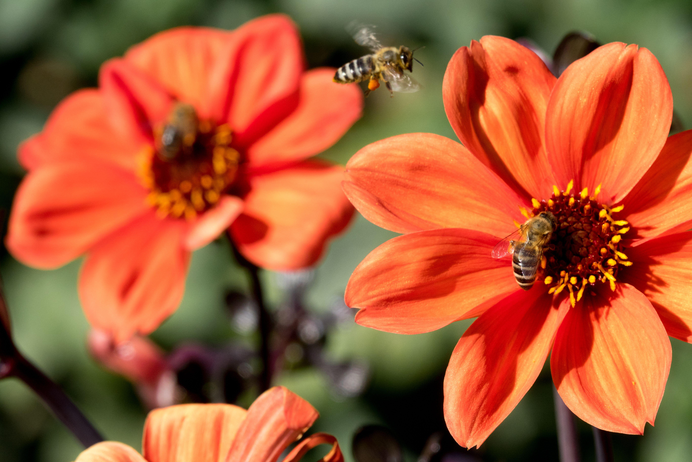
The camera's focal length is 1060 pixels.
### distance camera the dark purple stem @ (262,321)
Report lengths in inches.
Approx. 8 in.

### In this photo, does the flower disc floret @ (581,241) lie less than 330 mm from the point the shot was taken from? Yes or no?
Yes.

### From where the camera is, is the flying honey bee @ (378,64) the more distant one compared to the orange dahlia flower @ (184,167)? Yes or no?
No.

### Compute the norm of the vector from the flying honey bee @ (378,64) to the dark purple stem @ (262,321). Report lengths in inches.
Approx. 2 in.

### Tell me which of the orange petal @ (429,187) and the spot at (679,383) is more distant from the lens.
The spot at (679,383).

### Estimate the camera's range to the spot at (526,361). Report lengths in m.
Approx. 0.16 m.

